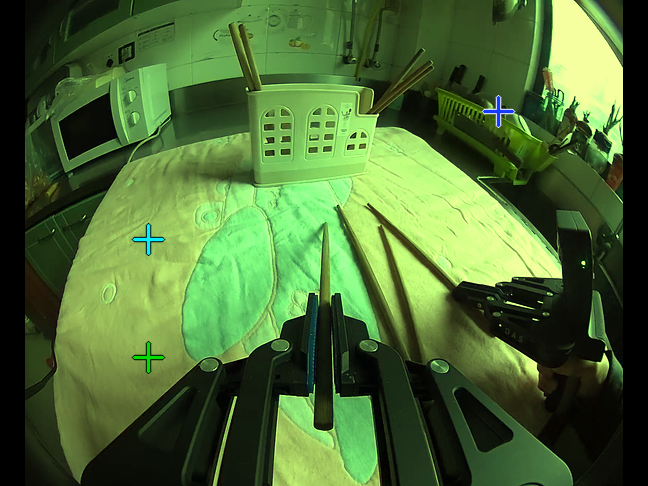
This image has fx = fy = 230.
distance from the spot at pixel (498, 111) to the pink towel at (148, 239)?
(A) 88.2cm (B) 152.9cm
(A) 88.2cm
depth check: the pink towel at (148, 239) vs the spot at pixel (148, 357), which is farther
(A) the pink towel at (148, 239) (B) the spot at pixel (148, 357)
(A) the pink towel at (148, 239)
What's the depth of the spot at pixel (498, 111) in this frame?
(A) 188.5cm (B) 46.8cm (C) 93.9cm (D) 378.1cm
(B) 46.8cm
